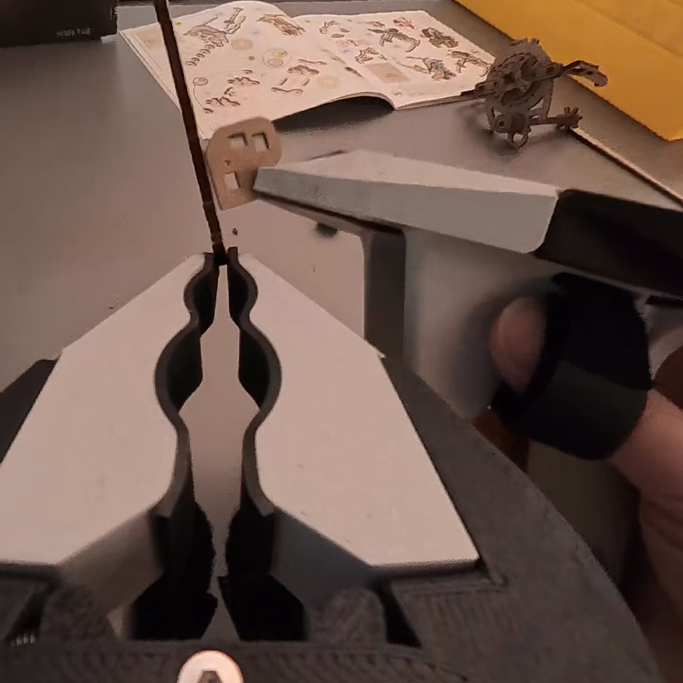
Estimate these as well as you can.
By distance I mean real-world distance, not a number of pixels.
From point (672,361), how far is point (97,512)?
Approx. 15.8 cm.

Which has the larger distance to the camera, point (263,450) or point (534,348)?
Point (534,348).

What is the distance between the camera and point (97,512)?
Approx. 6.7 cm.

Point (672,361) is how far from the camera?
Approx. 17.1 cm.

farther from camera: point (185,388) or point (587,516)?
Point (587,516).

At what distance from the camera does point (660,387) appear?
Approx. 17.0 cm.

